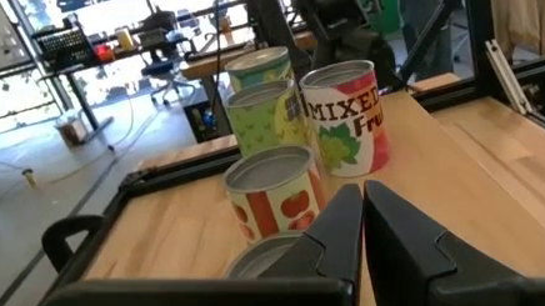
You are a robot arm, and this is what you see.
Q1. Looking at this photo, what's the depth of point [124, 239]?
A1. Close to 67.6 cm.

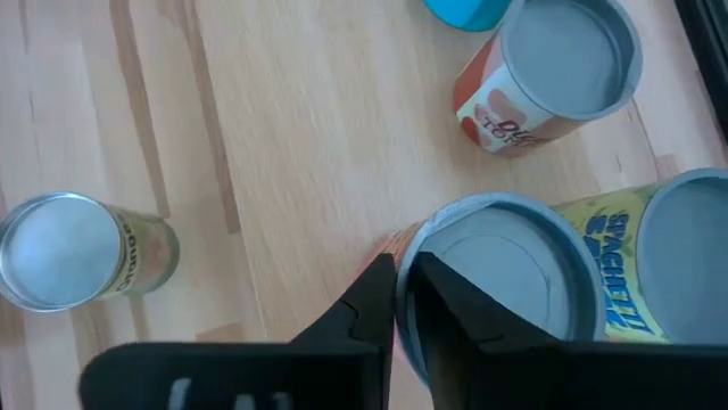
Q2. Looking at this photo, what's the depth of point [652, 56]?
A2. Close to 40.9 cm.

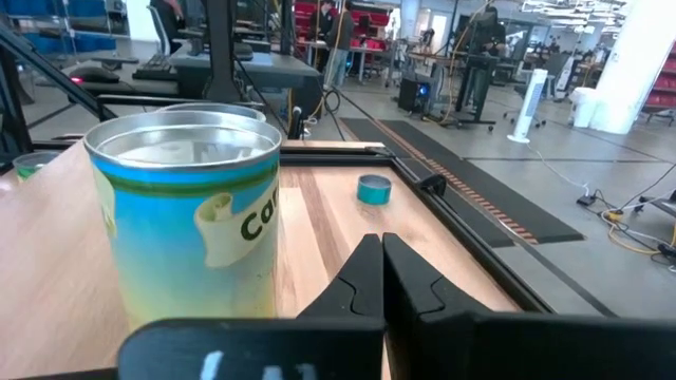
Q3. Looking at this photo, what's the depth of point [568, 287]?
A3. Close to 184.4 cm.

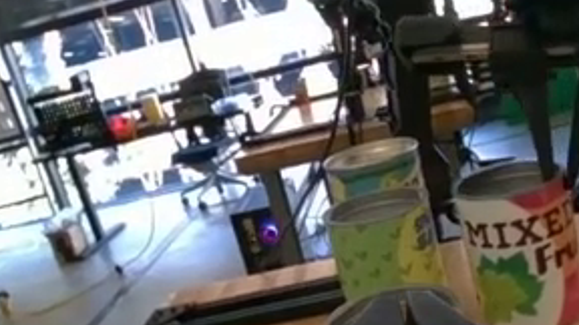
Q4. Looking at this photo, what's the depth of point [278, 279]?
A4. Close to 91.5 cm.

